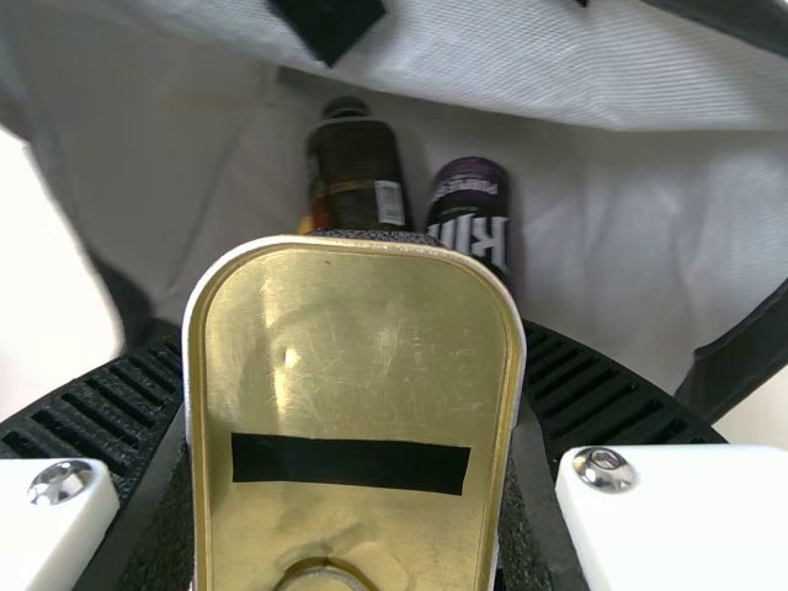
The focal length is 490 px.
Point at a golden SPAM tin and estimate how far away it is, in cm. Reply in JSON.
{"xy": [353, 366], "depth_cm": 8.1}
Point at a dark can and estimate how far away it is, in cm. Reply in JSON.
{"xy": [357, 185], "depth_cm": 29.3}
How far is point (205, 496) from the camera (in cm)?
8.2
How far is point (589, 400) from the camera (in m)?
0.08
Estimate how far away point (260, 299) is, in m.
0.08
